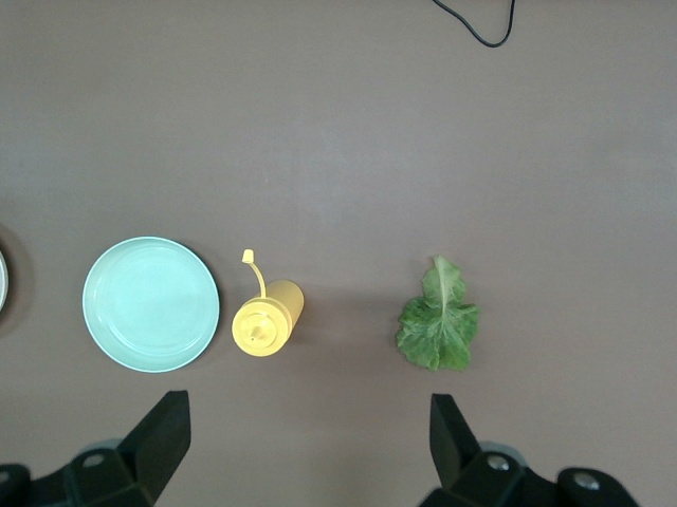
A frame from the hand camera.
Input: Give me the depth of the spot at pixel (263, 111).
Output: 58.5 cm.
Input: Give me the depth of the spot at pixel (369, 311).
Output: 60.7 cm.
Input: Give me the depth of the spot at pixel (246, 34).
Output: 57.6 cm.
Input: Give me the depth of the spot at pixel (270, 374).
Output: 61.7 cm.
